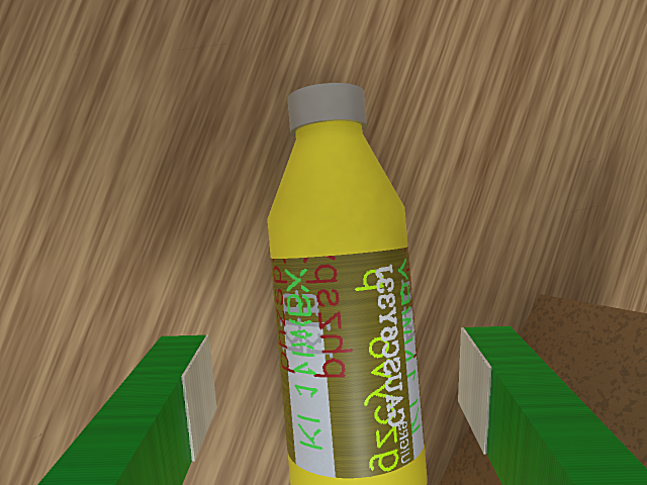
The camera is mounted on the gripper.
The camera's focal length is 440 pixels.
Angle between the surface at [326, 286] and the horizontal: 23 deg
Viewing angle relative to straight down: 9 deg
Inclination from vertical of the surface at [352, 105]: 62 deg
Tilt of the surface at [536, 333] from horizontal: 90 deg
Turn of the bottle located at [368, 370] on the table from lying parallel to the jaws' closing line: 87 deg
